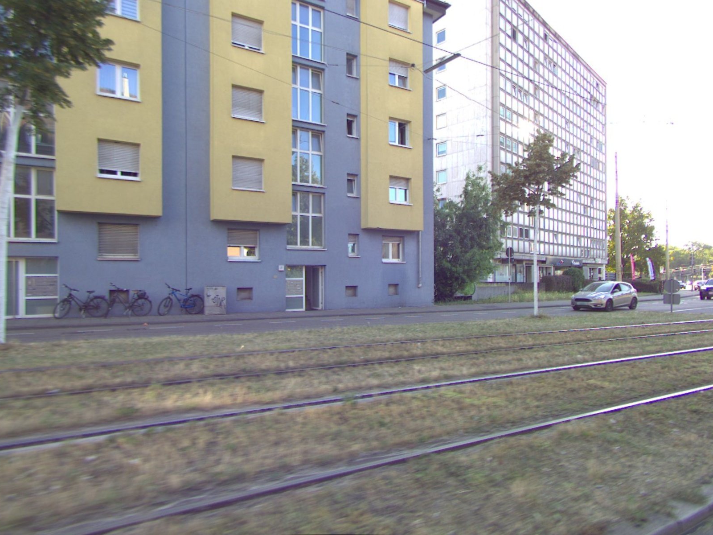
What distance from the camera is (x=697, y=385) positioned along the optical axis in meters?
5.69

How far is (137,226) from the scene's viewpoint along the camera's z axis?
1624 centimetres

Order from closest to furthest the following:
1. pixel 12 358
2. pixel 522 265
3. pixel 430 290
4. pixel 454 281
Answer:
pixel 12 358
pixel 430 290
pixel 454 281
pixel 522 265

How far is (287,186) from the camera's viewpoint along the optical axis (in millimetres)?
18733

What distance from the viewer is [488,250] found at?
86.5 feet

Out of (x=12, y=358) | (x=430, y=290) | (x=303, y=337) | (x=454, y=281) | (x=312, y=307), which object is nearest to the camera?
(x=12, y=358)

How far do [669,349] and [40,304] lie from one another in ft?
59.1

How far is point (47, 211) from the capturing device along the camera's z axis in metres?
14.9

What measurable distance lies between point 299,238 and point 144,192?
672 cm

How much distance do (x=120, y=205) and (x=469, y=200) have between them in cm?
1994

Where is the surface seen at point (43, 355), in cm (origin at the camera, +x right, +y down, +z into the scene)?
(-535, 145, 728)

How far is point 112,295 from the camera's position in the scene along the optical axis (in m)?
15.9

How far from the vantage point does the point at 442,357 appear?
22.8 feet

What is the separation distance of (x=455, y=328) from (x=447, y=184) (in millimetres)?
37851

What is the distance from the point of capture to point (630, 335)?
10363 millimetres

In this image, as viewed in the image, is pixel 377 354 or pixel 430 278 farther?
pixel 430 278

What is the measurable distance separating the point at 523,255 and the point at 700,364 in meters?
44.6

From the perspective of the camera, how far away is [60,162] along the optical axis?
47.2 ft

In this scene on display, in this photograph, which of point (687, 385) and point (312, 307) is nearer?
point (687, 385)

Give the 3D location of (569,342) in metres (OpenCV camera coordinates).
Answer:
(4.33, 1.47, 9.11)

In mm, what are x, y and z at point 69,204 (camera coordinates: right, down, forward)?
(-9728, -2050, 14526)

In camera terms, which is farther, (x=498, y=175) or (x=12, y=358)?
(x=498, y=175)

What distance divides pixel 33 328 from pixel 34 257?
9.66ft
